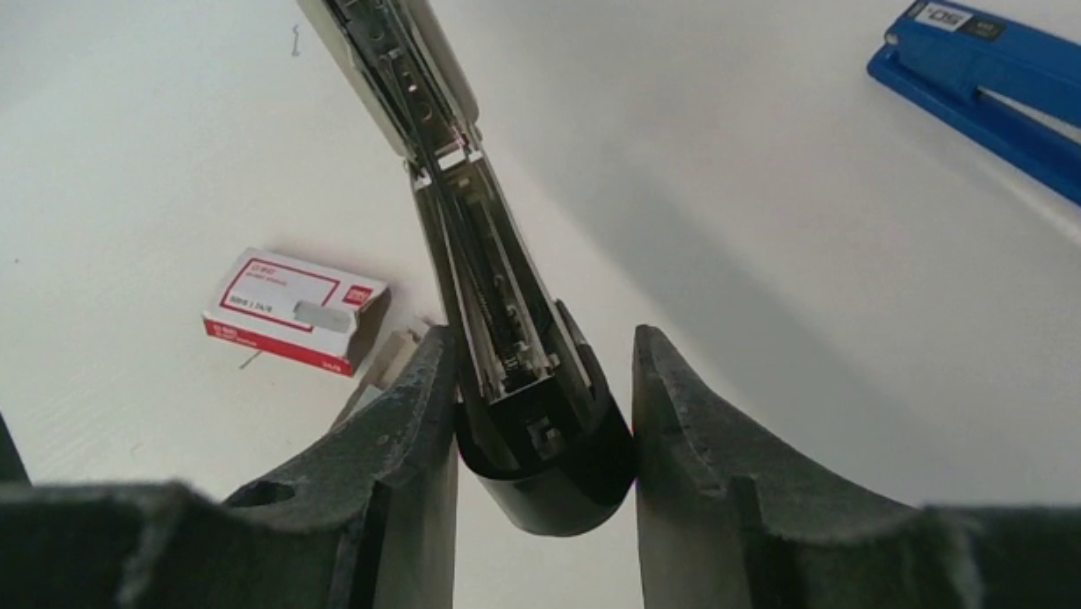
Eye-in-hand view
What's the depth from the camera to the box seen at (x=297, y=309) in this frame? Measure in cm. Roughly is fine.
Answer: 30 centimetres
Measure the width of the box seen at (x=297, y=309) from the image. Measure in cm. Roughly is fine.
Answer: 4 centimetres
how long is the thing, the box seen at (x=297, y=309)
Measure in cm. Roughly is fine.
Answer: 7 centimetres
